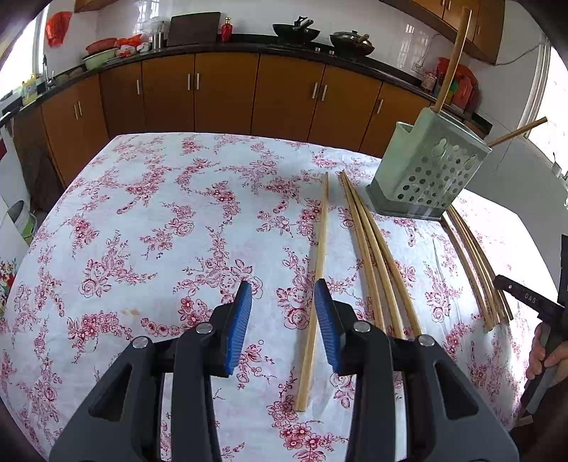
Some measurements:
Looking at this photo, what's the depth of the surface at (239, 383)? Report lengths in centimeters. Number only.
11.4
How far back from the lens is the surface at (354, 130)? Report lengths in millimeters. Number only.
1288
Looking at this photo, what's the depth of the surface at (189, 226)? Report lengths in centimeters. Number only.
19.1
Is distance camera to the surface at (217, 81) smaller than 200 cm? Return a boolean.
true
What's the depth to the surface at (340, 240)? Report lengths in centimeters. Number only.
21.1
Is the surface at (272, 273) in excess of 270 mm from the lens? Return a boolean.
false
